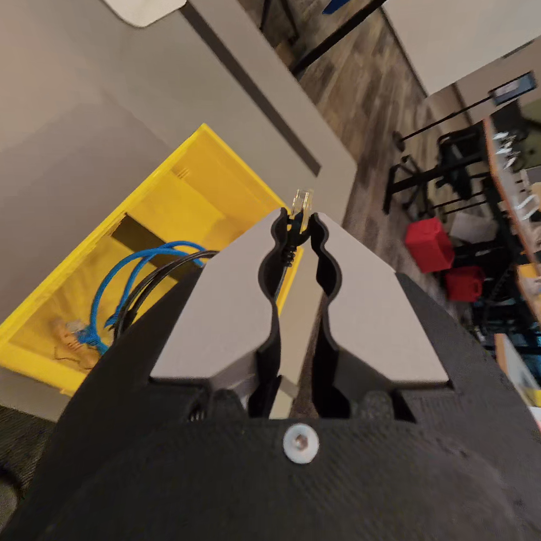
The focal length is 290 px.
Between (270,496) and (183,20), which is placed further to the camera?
(183,20)

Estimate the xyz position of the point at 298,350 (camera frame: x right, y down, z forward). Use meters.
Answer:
(0.054, 0.136, 0.534)

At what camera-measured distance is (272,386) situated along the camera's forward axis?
435mm

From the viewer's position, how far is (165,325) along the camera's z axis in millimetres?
80

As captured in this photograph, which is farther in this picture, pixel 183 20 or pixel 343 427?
pixel 183 20

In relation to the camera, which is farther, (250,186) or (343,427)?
(250,186)

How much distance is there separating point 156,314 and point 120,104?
0.427 meters

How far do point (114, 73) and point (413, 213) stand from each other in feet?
9.892

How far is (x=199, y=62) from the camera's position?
493 mm

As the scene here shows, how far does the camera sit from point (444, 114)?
4.370 m

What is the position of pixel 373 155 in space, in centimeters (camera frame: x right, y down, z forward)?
(93.9, -105.4, 247.8)

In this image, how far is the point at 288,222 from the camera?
0.429ft

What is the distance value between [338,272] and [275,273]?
24 millimetres

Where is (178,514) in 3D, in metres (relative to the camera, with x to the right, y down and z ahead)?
(-0.013, 0.034, 0.047)

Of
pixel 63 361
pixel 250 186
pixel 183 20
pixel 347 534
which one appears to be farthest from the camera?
pixel 183 20

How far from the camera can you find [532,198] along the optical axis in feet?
6.496

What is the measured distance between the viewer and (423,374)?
6.4cm

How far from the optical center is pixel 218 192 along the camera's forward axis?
435 mm

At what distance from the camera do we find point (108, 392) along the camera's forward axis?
67 mm

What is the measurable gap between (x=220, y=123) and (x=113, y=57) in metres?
0.167

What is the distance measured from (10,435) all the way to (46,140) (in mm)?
823

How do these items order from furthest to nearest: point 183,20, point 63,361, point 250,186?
point 183,20 → point 250,186 → point 63,361

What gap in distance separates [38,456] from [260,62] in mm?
1107
